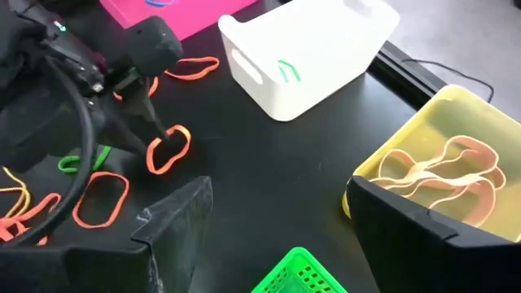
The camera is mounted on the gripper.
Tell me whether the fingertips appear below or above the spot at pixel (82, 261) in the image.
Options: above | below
above

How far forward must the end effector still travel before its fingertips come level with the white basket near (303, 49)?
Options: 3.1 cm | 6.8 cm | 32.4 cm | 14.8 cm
32.4 cm

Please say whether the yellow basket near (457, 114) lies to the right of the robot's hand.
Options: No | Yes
Yes

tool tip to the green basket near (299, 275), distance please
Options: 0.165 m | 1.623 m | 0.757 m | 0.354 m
0.165 m

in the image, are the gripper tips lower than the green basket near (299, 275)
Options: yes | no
no

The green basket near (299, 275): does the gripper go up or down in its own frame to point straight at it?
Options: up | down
down

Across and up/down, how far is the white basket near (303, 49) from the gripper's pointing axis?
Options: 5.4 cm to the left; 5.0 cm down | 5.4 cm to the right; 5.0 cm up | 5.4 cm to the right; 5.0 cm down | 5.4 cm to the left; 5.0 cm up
5.4 cm to the right; 5.0 cm up

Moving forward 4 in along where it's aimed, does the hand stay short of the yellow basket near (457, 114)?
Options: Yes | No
Yes

